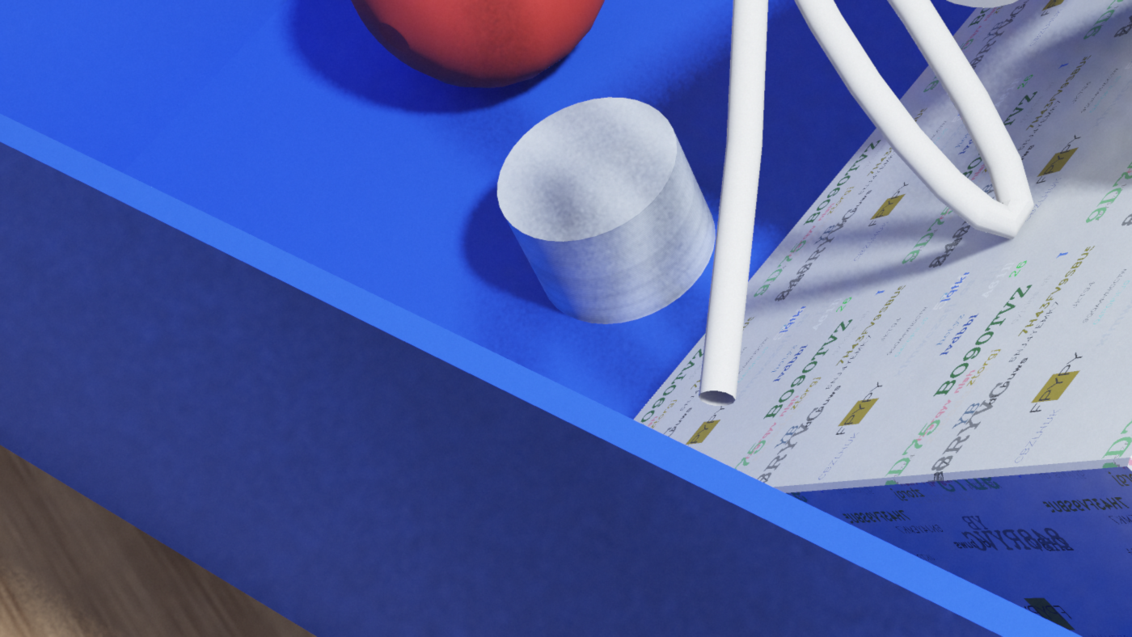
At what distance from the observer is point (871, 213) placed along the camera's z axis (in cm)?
52.8

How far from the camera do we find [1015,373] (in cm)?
41.3

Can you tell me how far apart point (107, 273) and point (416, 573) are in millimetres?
77

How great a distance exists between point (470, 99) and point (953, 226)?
0.220m

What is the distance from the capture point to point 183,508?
58.5cm

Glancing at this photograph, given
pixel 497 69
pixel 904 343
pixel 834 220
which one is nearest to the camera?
pixel 904 343

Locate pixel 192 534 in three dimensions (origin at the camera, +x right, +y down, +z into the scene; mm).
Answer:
(-80, 47, 600)

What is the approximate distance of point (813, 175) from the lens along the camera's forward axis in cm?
62.8

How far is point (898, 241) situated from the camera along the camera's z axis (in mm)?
503

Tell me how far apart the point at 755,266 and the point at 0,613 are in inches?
7.40

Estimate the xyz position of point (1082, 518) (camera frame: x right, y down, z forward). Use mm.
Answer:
(71, 28, 383)

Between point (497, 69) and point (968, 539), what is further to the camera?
point (497, 69)

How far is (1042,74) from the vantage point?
20.21 inches

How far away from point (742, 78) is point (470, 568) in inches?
3.72

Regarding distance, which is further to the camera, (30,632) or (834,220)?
(30,632)

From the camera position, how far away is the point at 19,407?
61.7cm

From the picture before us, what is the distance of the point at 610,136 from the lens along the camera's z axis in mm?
616
